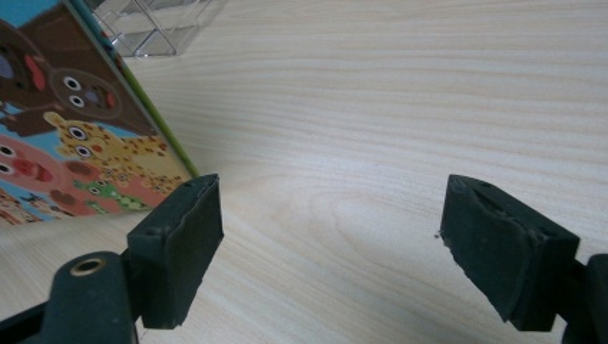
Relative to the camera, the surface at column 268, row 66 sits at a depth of 25.3 centimetres.
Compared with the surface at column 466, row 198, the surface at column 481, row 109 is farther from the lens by 8.1 centimetres.
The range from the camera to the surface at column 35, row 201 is 21.2 centimetres.
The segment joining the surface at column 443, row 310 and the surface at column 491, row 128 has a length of 9.2 centimetres.
